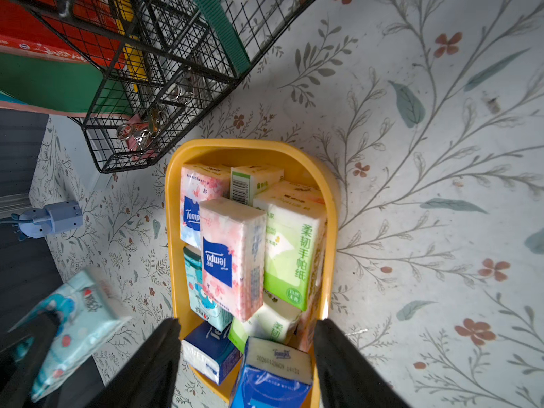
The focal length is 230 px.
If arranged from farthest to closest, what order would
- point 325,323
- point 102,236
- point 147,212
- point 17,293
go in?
point 17,293 → point 102,236 → point 147,212 → point 325,323

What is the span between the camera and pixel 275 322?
0.629 feet

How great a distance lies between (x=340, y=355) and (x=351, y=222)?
0.471ft

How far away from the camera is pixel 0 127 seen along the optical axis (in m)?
0.448

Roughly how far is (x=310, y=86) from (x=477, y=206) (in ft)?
0.486

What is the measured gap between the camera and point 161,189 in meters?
0.331

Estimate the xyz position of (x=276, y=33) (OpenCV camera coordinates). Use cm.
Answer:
(0.3, -13.9, 19.8)

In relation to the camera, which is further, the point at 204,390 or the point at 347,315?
the point at 204,390

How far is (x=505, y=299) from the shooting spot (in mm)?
175

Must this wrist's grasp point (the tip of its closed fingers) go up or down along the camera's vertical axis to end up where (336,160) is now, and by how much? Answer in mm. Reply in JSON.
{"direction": "up", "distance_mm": 85}

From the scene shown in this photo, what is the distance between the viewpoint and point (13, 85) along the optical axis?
211 mm

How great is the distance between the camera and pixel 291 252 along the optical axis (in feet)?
0.550

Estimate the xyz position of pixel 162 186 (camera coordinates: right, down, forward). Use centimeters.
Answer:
(-16.5, -2.5, 32.9)

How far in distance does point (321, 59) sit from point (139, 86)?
0.757 feet

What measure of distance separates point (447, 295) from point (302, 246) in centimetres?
12.2

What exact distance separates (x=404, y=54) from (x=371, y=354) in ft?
0.781

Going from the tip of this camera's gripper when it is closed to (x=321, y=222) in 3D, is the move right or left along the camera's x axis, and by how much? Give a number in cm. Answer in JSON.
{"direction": "right", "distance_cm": 4.1}

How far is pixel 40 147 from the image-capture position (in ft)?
1.800

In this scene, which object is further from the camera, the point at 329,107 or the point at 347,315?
the point at 347,315

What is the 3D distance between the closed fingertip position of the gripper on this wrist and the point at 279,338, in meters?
0.115

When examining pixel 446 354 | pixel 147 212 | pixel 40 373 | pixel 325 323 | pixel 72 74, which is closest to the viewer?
pixel 325 323

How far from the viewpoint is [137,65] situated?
0.273m

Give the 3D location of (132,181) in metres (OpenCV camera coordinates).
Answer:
(-0.238, -0.036, 0.367)

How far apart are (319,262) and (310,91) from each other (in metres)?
0.137

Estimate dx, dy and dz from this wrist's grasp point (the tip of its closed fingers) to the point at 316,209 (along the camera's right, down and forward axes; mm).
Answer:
(40, -45, 72)

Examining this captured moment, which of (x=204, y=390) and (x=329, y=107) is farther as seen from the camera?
(x=204, y=390)

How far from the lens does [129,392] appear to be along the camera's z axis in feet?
0.196
